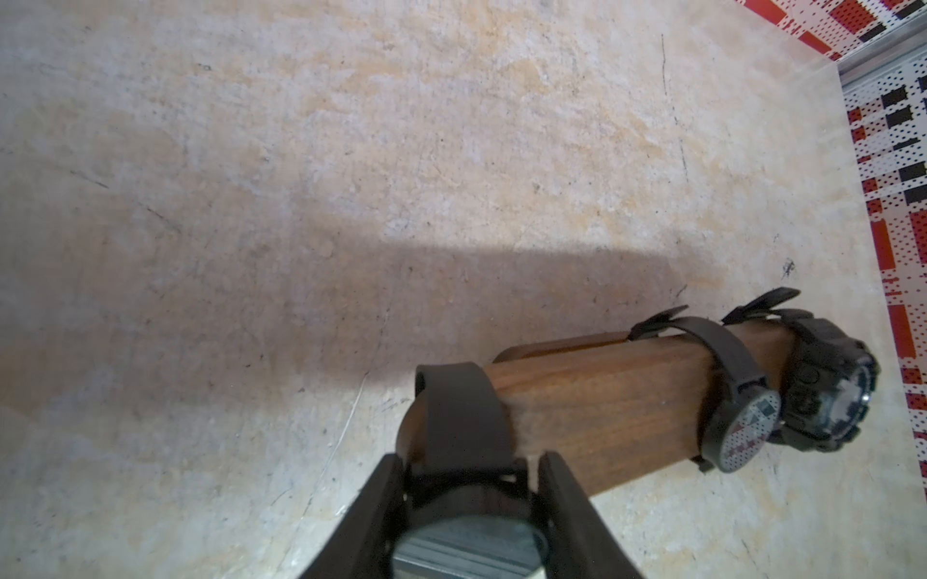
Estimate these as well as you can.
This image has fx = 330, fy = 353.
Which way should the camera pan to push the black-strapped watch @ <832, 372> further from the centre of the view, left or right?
Left
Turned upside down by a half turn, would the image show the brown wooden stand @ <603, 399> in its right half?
No
